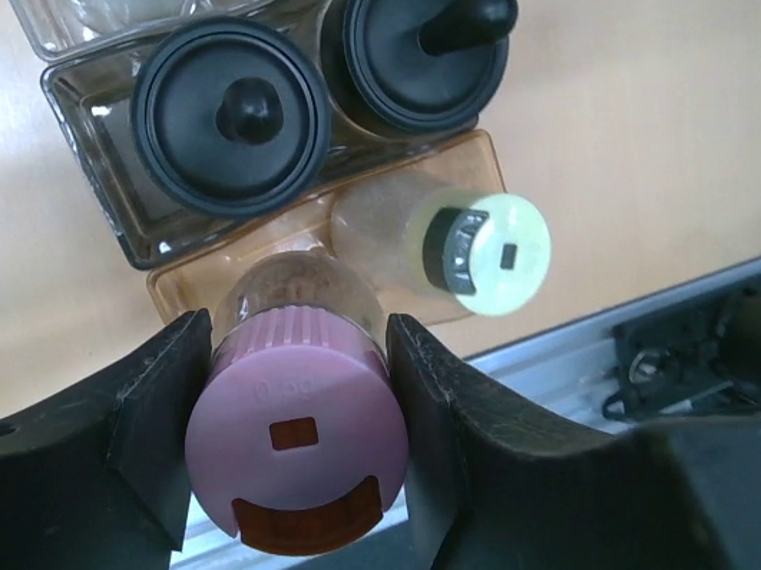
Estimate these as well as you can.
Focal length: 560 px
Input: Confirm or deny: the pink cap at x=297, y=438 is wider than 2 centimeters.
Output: Yes
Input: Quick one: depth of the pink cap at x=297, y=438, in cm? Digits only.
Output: 11.0
